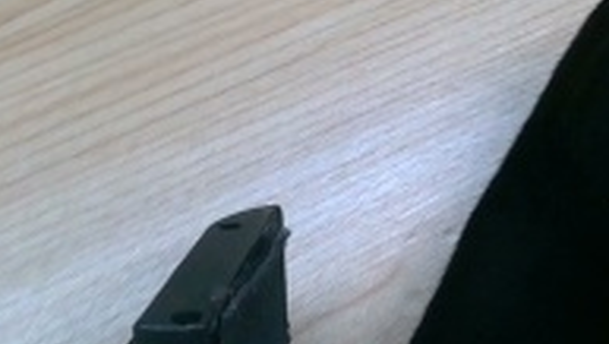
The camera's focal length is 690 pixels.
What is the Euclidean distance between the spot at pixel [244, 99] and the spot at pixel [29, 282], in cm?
4.9 centimeters
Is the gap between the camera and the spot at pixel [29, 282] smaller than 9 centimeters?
no
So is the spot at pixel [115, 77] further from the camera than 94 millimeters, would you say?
yes
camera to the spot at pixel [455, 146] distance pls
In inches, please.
5.2 inches
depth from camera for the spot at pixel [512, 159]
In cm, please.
12.0 centimeters
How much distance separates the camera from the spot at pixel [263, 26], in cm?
14.3 centimeters
